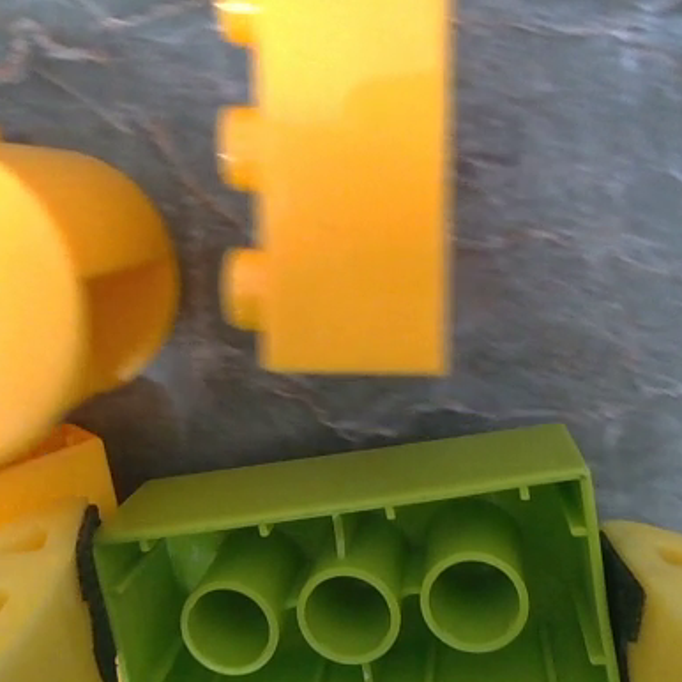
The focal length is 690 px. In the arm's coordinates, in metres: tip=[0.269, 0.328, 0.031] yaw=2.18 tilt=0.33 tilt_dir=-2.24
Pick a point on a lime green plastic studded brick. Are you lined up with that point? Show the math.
Lime green plastic studded brick: pixel (416, 580)
Where the gripper would land: (368, 550)
Offset right in the picture ~ 0.007 m
Offset up in the picture ~ -0.005 m
Picture right, in the arm's axes = (cos(yaw), sin(yaw)) = (cos(2.18), sin(2.18)) = (-0.572, 0.820)
Picture up, in the arm's axes = (-sin(yaw), cos(yaw)) = (-0.820, -0.572)
Move = offset right * picture right + offset up * picture up = 0.007 * (-0.572, 0.820) + (-0.005) * (-0.820, -0.572) = (0.000, 0.009) m
New position = tip + move = (0.269, 0.328) + (0.000, 0.009) = (0.269, 0.337) m
Length of the move = sqrt(0.000**2 + 0.009**2) = 0.009 m
Lined up (within 0.02 m)? 0.009 < 0.02, so yes
